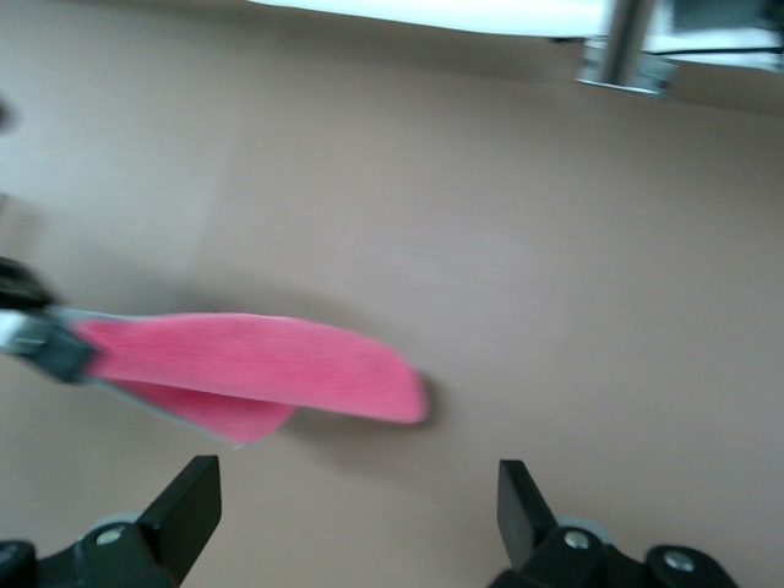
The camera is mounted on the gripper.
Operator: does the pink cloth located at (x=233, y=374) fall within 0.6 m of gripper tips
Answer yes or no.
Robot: yes
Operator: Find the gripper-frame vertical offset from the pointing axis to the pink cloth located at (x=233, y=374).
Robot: down: 0.028 m
